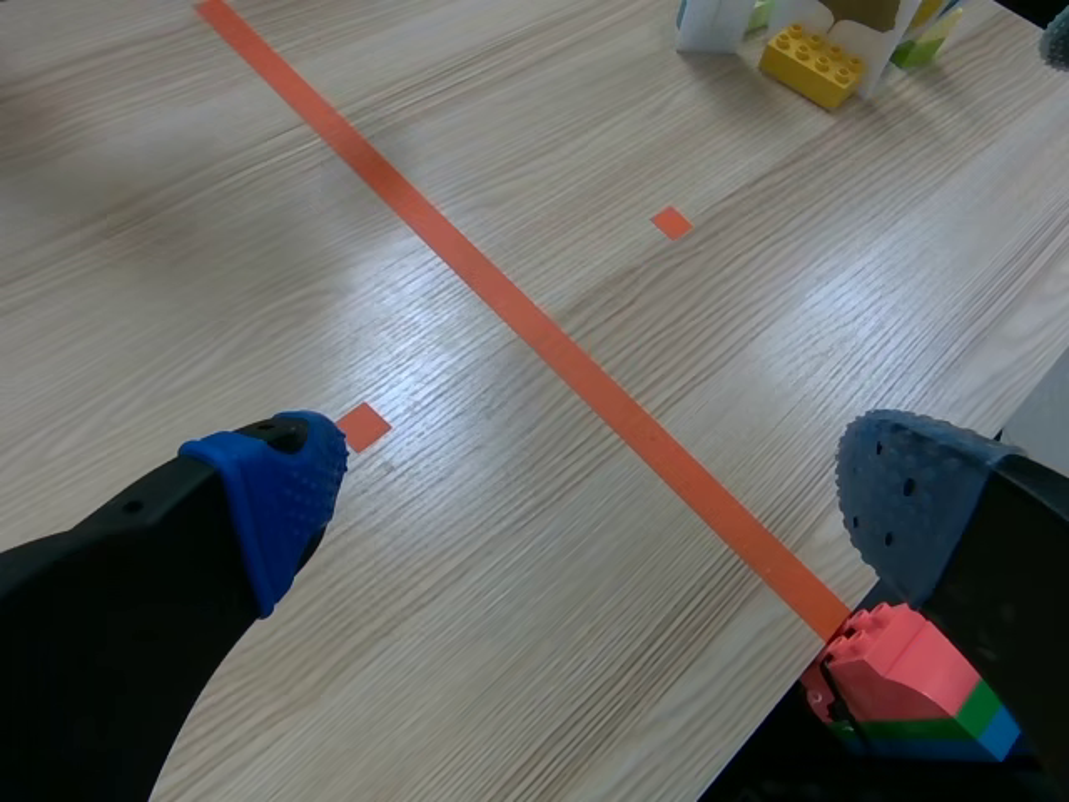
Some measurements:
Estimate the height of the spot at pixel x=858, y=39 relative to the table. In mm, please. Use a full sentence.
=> Measured up from the table, the spot at pixel x=858, y=39 is at 28 mm.
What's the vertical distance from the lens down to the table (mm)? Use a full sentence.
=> The camera is 278 mm above the table.
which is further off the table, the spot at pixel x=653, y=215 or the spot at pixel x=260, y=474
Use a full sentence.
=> The one that's higher is the spot at pixel x=260, y=474.
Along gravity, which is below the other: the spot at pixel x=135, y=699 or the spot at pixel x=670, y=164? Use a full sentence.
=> Of the spot at pixel x=135, y=699 and the spot at pixel x=670, y=164, the spot at pixel x=670, y=164 is lower.
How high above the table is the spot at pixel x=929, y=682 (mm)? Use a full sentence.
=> Measured up from the table, the spot at pixel x=929, y=682 is at 44 mm.
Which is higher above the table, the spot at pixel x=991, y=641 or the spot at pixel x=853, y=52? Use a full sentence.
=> The one that's higher is the spot at pixel x=991, y=641.
